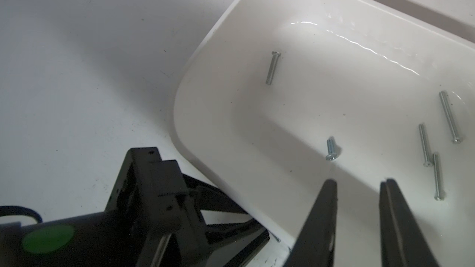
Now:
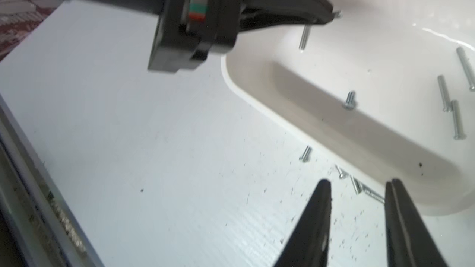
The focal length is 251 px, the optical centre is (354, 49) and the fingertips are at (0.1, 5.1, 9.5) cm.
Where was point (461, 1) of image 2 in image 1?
[444, 44]
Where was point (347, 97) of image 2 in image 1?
[324, 145]
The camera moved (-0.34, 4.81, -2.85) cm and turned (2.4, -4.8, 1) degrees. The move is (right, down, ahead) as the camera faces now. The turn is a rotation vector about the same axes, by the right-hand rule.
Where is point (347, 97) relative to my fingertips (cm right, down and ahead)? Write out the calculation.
Match in image 1: (324, 145)
Lens distortion: small
Without the rotation = (324, 145) rotated by (-2.4, 4.8, -1) degrees = (347, 157)
Disparity in y = 157 - 97 = 60 px
Pixels from centre = 157 - 49 = 108 px
Depth = (focal length · move down - pixels from centre · move ahead) / disparity = (251 · 4.81 - 108 · (-2.85)) / 60 = (1207.31 - (-307.8)) / 60 = 1515.11 / 60 = 25.3 cm
Right of the camera ≈ -0.8 cm
Down from the camera ≈ 4.6 cm
From the fingertips = (right, down, depth) - fingertips = (-0.8, 4.6, 25.3) - (0.1, 5.1, 9.5) = (-0.9, -0.5, 15.8) cm
Between the fingers? no
